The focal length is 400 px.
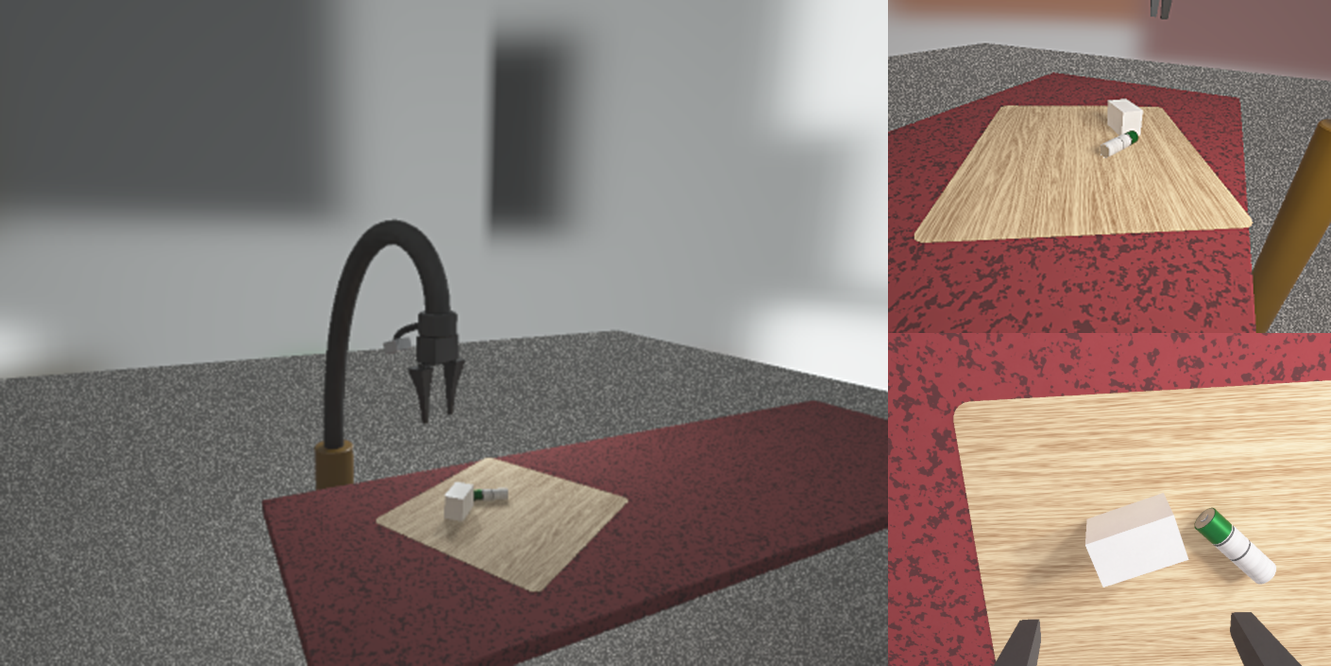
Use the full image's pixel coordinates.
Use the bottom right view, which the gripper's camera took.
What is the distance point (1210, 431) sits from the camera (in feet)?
0.96

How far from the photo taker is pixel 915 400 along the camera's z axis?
279mm

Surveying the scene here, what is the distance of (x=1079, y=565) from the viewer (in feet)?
1.07

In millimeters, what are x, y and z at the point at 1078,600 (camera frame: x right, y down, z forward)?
(-26, 84, 339)

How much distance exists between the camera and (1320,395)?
28.5 cm

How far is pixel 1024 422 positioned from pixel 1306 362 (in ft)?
0.66

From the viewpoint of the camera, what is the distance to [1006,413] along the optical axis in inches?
11.16

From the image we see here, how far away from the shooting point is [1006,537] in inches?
12.50

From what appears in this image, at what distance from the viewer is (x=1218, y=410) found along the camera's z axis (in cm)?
28.7

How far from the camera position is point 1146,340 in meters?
0.27

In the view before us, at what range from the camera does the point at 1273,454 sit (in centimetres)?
29.9

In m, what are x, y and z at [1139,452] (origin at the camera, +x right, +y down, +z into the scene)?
(0.022, -0.034, 0.296)

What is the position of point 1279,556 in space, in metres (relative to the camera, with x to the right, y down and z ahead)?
(0.137, 0.046, 0.330)

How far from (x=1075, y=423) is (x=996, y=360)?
68 mm
